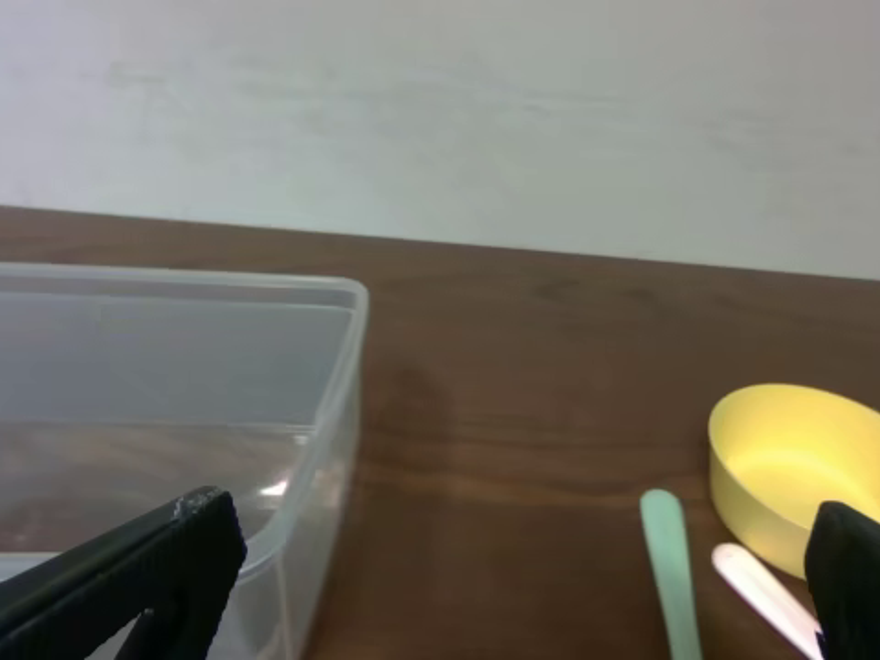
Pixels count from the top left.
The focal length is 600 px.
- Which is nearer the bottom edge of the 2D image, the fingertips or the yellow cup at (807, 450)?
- the fingertips
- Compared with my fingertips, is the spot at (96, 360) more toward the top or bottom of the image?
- top
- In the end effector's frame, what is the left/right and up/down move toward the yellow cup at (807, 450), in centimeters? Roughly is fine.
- right by 18 centimeters, down by 14 centimeters
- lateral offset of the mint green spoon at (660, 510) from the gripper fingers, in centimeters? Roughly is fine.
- right by 8 centimeters
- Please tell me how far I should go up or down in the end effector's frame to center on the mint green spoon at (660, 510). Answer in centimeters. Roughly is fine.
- down by 15 centimeters
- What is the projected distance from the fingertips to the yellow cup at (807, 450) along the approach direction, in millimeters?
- 224 millimeters
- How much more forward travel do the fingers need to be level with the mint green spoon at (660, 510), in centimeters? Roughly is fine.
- 18 centimeters
